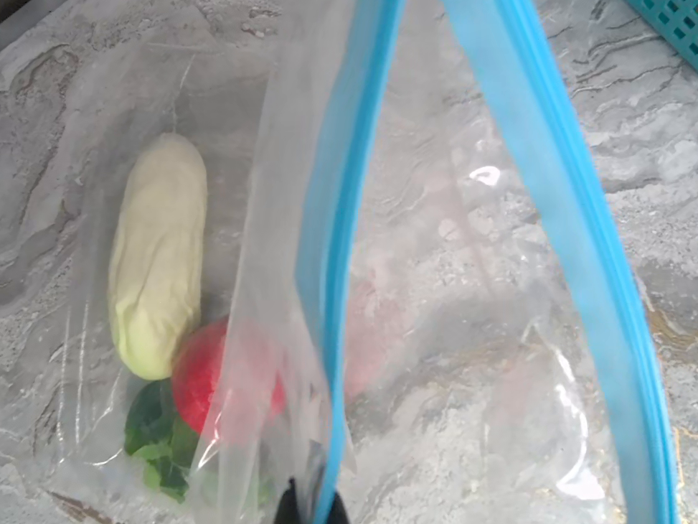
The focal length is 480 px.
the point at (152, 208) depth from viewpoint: 10.2 inches
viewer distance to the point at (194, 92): 11.9 inches
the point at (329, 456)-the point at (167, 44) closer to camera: the point at (329, 456)
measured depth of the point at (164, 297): 9.9 inches
